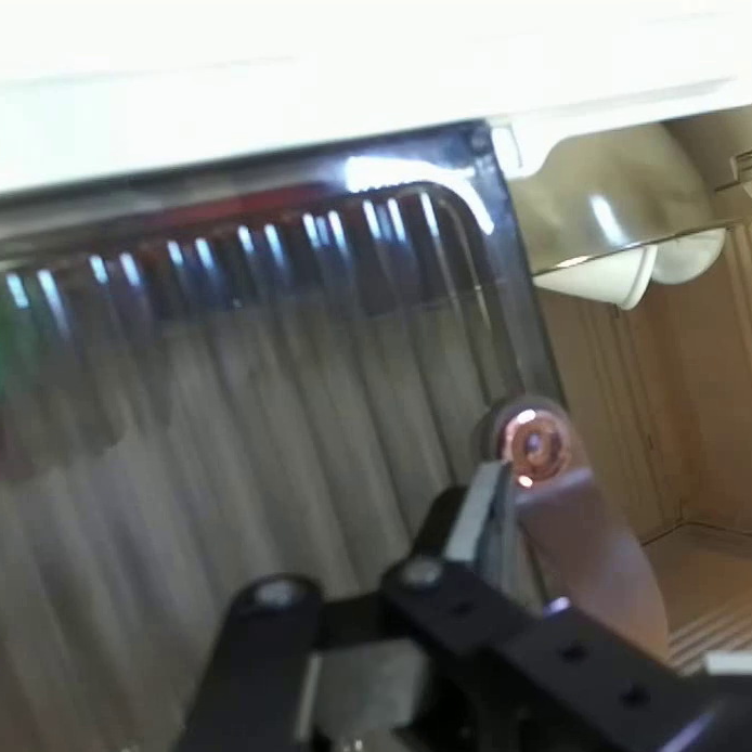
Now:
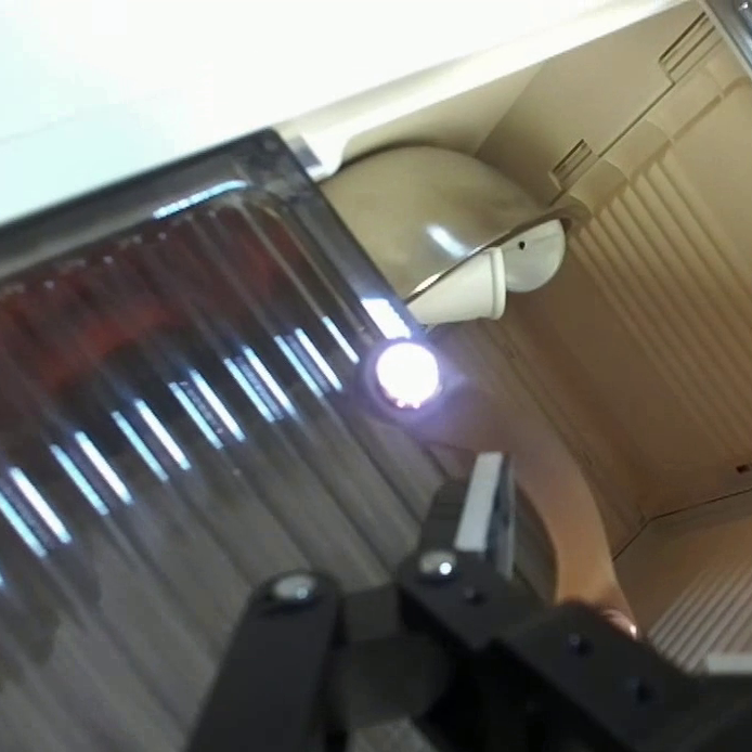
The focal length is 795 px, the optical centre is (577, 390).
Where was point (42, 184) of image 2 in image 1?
[226, 124]
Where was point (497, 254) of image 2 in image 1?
[653, 248]
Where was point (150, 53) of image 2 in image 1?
out of view
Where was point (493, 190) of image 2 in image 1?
[673, 175]
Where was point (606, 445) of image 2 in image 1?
[674, 435]
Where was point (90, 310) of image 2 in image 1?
[233, 279]
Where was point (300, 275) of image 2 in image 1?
[461, 295]
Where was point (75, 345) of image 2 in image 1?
[206, 315]
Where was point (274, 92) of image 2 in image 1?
[503, 74]
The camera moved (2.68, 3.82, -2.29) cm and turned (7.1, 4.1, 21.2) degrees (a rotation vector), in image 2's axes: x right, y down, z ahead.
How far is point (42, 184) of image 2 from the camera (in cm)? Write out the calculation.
In image 1: (226, 124)
Lens distortion: small
With the camera's turn undone = (226, 124) rotated by (-7.1, -4.1, -21.2) degrees = (109, 375)
Shift in y = 375 - 184 = 191 px
Pixels from centre = 375 - 390 = -15 px
Depth = (focal length · move down - pixels from centre · move ahead) / shift = (795 · 3.82 - (-15) · (-2.29)) / 191 = (3036.9 - 34.35) / 191 = 3002.55 / 191 = 15.7 cm
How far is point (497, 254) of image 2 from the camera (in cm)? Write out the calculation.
In image 1: (653, 248)
Lens distortion: small
With the camera's turn undone = (653, 248) rotated by (-7.1, -4.1, -21.2) degrees = (559, 339)
Shift in y = 339 - 254 = 85 px
Pixels from centre = 339 - 390 = -51 px
Depth = (focal length · move down - pixels from centre · move ahead) / shift = (795 · 3.82 - (-51) · (-2.29)) / 85 = (3036.9 - 116.79) / 85 = 2920.11 / 85 = 34.4 cm
